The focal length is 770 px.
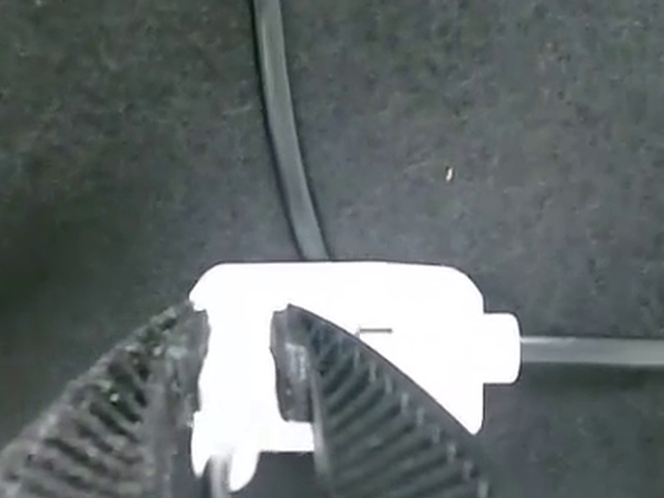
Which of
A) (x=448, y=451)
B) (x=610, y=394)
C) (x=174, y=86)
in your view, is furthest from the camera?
(x=610, y=394)

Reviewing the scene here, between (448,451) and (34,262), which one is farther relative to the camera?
(34,262)

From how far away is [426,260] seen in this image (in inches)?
5.56

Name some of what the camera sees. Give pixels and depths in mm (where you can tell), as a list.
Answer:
- small white plug (429, 324): 137 mm
- thin black wire (281, 88)

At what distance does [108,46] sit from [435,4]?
56 millimetres

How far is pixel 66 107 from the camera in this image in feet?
0.42

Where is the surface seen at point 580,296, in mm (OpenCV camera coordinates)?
(46, 9, 147)

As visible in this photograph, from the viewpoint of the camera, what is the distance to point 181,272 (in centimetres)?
13.6

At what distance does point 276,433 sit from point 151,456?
39 millimetres

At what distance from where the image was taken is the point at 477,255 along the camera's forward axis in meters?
0.14

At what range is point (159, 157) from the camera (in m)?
0.13

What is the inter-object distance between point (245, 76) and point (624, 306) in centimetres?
8.3

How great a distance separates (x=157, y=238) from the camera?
0.13 meters

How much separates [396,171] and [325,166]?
13 mm

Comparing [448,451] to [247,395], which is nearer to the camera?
[448,451]

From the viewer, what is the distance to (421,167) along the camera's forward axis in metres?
0.14

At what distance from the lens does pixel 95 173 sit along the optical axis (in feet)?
0.43

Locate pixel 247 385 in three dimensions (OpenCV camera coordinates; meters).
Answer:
(-0.014, 0.023, 0.130)
